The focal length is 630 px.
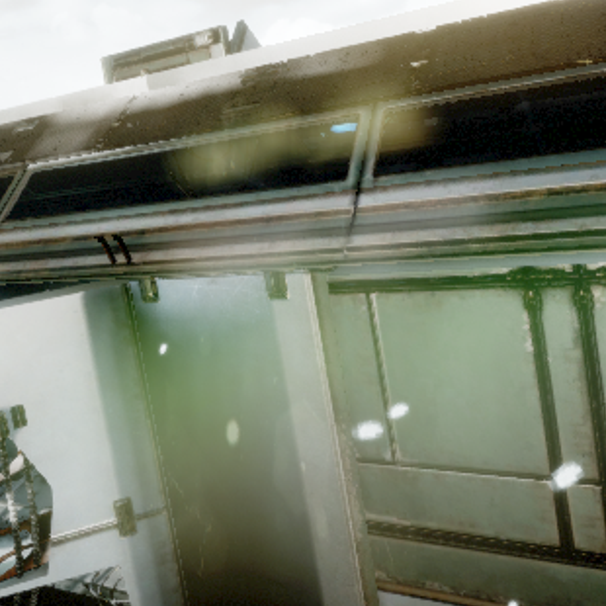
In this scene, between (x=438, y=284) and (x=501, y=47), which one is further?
(x=501, y=47)

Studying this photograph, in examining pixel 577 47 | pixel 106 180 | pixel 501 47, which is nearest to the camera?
pixel 577 47

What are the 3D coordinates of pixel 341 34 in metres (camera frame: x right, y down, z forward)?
(0.39, -2.81, 6.11)

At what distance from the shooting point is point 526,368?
317 cm

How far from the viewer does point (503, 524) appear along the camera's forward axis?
3.50 m

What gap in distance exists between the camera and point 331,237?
152 inches

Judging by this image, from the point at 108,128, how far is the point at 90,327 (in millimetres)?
3510

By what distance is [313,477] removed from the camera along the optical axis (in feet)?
13.7

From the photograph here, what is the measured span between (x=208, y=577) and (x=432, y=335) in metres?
2.65

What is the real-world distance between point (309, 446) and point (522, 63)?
3.26 meters

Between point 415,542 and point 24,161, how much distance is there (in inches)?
239

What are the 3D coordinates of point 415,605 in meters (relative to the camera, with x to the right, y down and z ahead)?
(0.64, 1.64, 3.91)

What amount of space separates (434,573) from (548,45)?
149 inches

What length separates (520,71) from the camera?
4.59 meters

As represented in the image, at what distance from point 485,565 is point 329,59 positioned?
4.46m

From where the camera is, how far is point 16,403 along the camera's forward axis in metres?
4.31

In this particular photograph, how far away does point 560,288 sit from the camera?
296 cm

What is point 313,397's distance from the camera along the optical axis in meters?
3.98

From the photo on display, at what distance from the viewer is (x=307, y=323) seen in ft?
12.6

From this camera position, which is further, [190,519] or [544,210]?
[190,519]

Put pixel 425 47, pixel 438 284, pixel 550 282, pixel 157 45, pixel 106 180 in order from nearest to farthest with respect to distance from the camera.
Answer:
1. pixel 550 282
2. pixel 438 284
3. pixel 425 47
4. pixel 157 45
5. pixel 106 180

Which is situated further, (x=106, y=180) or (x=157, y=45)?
(x=106, y=180)

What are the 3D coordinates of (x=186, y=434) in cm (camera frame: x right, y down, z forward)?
(-80, 85, 456)
